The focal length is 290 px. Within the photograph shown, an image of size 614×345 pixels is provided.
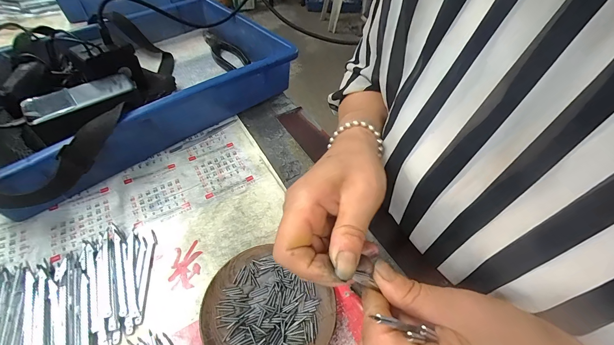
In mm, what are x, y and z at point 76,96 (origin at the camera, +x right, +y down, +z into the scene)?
(-308, -102, 386)

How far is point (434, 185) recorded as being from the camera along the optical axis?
0.220 meters

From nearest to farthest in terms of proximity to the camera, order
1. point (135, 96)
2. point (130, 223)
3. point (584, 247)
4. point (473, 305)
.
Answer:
1. point (584, 247)
2. point (473, 305)
3. point (130, 223)
4. point (135, 96)

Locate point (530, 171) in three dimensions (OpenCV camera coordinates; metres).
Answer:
(0.137, -0.001, 0.177)

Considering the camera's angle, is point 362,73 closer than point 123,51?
Yes

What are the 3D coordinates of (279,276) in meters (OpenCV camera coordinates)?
(-0.028, 0.104, 0.289)

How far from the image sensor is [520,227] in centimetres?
17.8

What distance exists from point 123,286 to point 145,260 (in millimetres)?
30

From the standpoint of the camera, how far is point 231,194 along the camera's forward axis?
35.8 cm

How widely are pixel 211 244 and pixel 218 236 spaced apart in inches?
0.46

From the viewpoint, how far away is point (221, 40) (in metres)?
0.544

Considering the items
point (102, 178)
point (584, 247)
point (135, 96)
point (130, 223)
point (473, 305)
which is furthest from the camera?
point (135, 96)

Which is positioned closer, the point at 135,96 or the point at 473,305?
the point at 473,305

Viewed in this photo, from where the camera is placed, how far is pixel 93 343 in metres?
0.252

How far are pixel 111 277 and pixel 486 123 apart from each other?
34.2cm

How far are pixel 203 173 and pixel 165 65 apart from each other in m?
0.263

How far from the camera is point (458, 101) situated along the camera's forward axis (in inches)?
7.60

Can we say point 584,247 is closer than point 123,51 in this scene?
Yes

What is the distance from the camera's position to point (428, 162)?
0.217 meters

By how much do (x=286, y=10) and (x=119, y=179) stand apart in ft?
8.002

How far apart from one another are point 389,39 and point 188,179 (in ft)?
0.927

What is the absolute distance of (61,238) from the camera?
0.314 m

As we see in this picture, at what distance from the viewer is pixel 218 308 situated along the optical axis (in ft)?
0.874
